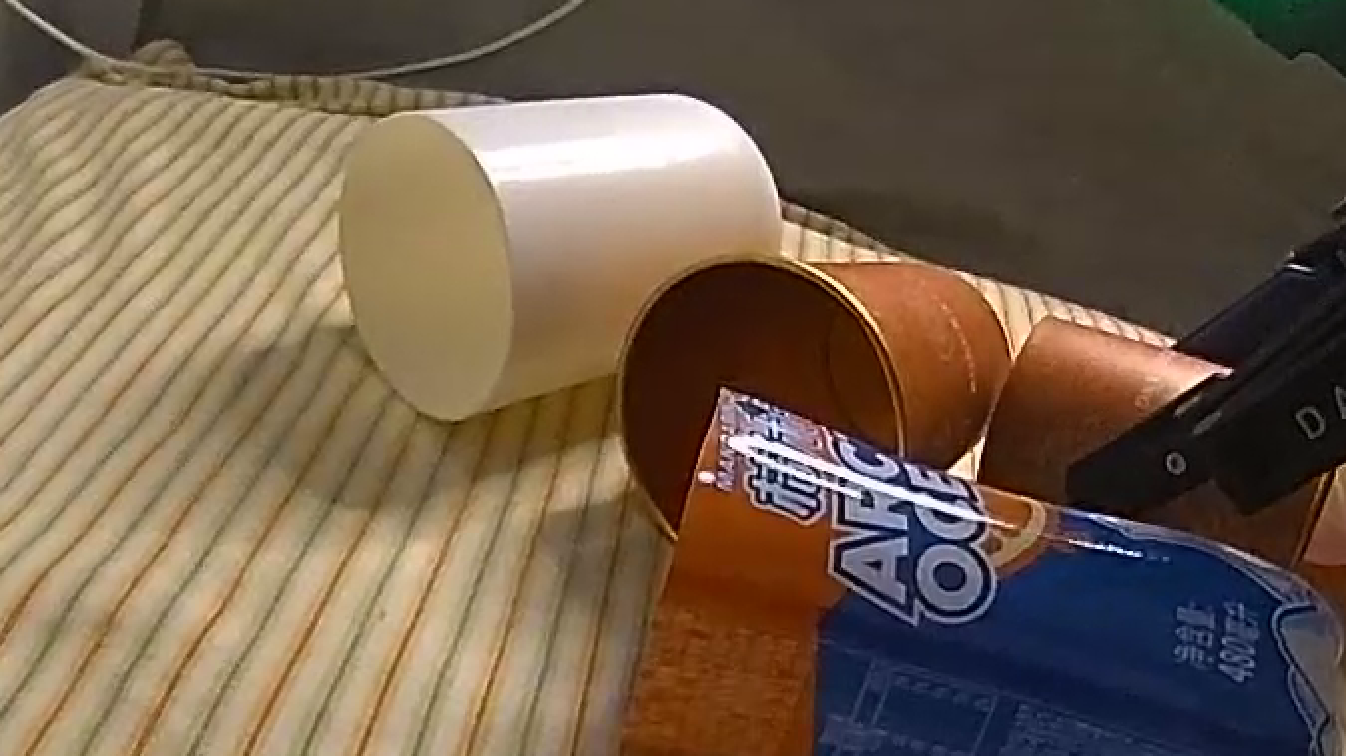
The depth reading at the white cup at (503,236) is 250 mm.
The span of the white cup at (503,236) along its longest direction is 109 mm.
